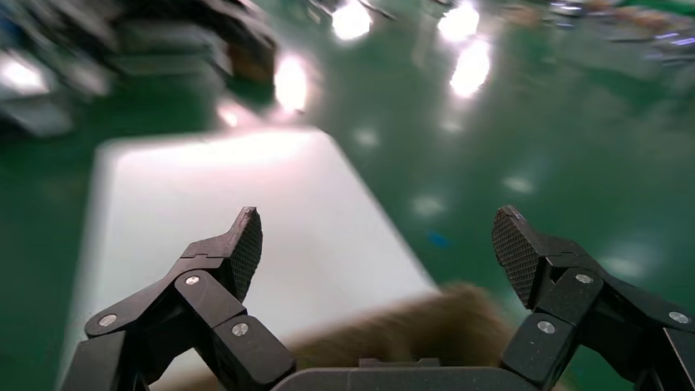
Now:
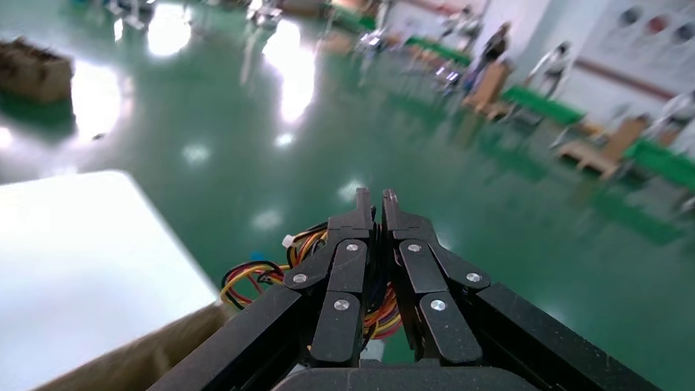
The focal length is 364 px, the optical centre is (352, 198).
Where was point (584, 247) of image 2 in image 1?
out of view
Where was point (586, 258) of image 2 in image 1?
out of view
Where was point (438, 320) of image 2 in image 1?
on the gripper
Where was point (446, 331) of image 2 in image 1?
on the gripper
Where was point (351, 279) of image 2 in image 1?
on the gripper
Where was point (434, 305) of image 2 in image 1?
on the gripper
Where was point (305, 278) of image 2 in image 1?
on the gripper
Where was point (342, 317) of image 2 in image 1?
on the gripper
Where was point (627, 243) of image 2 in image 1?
out of view
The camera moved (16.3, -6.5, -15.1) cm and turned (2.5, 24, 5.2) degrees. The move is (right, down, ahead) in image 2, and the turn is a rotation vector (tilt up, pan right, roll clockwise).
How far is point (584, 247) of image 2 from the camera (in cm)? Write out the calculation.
Match in image 1: out of view, so can't triangulate
Estimated depth ≈ 294.6 cm
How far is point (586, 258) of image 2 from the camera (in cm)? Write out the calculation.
Match in image 1: out of view, so can't triangulate
Estimated depth ≈ 280.9 cm
